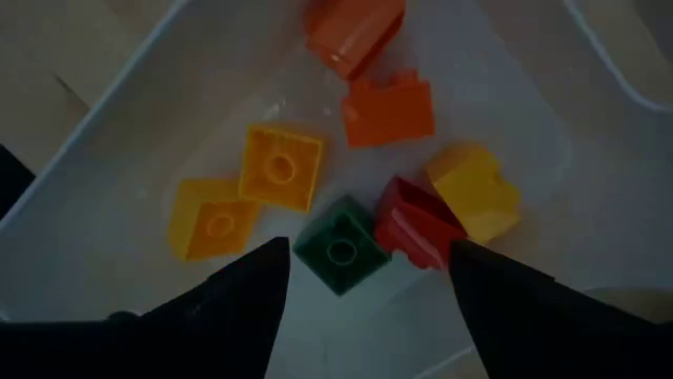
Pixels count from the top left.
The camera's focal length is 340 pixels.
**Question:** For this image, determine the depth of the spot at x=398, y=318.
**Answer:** 18.0 cm

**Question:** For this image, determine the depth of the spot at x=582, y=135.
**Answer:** 14.6 cm

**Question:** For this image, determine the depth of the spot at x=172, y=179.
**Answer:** 17.8 cm

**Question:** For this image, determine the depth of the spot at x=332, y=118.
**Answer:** 15.7 cm

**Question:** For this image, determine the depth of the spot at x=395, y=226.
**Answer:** 13.7 cm

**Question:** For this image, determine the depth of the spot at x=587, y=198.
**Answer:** 15.4 cm

